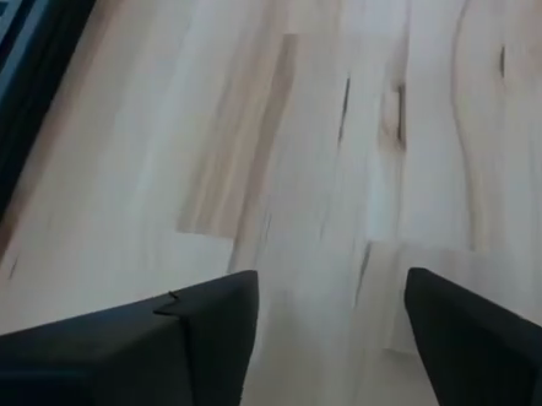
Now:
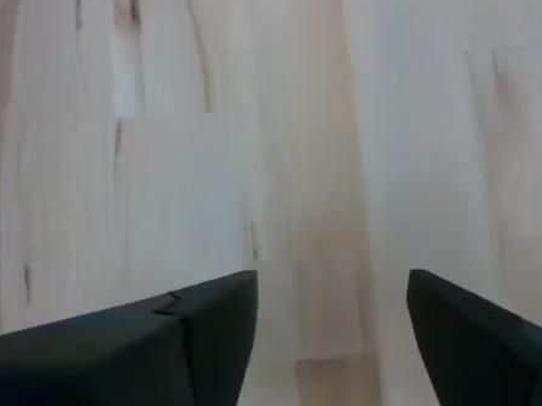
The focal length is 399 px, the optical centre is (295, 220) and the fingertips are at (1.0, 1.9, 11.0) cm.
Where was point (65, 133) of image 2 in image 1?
[309, 244]
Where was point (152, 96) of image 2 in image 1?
[409, 222]
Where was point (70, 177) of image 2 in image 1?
[307, 295]
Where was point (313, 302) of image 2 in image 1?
out of view
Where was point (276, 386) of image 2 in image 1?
out of view
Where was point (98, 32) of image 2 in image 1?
[359, 145]
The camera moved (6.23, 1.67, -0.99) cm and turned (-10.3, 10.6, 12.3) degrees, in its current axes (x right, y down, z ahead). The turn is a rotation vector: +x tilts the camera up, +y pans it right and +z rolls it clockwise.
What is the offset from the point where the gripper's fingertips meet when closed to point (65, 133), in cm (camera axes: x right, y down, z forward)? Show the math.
In image 1: (309, 244)
Lens distortion: small
With the camera's turn undone = (309, 244) rotated by (10.3, -10.6, -12.3) degrees = (232, 177)
Parallax in x = 232 - 65 = 167 px
Pixels from centre = 232 - 295 = -63 px
Depth = (focal length * move right - pixels from centre * move ahead) / parallax = (399 * 6.23 - (-63) * (-0.99)) / 167 = (2485.77 - 62.37) / 167 = 2423.4 / 167 = 14.5 cm
Right of the camera = (x - centre x) * depth / focal length = (65 - 295) * 14.5 / 399 = -8.4 cm
Down from the camera = (y - centre y) * depth / focal length = (133 - 220) * 14.5 / 399 = -3.2 cm
From the fingertips = (right, down, depth) - fingertips = (-8.4, -3.2, 14.5) - (1.0, 1.9, 11.0) = (-9.4, -5.1, 3.5) cm
If I closed now, would that point be between the fingertips? no
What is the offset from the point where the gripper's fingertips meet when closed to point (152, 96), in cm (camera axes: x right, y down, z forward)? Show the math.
In image 1: (409, 222)
Lens distortion: small
With the camera's turn undone = (409, 222) rotated by (10.3, -10.6, -12.3) degrees = (324, 135)
Parallax in x = 324 - 152 = 172 px
Pixels from centre = 324 - 295 = 29 px
Depth = (focal length * move right - pixels from centre * move ahead) / parallax = (399 * 6.23 - 29 * (-0.99)) / 172 = (2485.77 - (-28.71)) / 172 = 2514.48 / 172 = 14.6 cm
Right of the camera = (x - centre x) * depth / focal length = (152 - 295) * 14.6 / 399 = -5.2 cm
Down from the camera = (y - centre y) * depth / focal length = (96 - 220) * 14.6 / 399 = -4.5 cm
From the fingertips = (right, down, depth) - fingertips = (-5.2, -4.5, 14.6) - (1.0, 1.9, 11.0) = (-6.2, -6.4, 3.6) cm
If I closed now, would that point be between the fingertips? no
